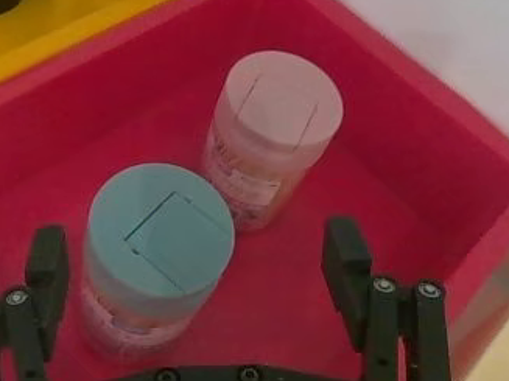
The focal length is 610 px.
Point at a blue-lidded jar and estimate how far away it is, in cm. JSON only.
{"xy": [157, 230], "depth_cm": 19.9}
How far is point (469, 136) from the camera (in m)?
0.270
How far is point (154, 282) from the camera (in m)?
0.189
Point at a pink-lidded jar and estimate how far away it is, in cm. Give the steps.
Pixel: (282, 106)
Edge pixels: (218, 99), (307, 169)
Size in the image = sqrt((307 - 218)**2 + (169 - 99)**2) = 113 px
Real size ~ 4.6 cm
Distance from the camera = focal length * real size / size in the image = 610 * 4.6 / 113 = 24.8 cm
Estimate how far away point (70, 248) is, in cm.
27.7
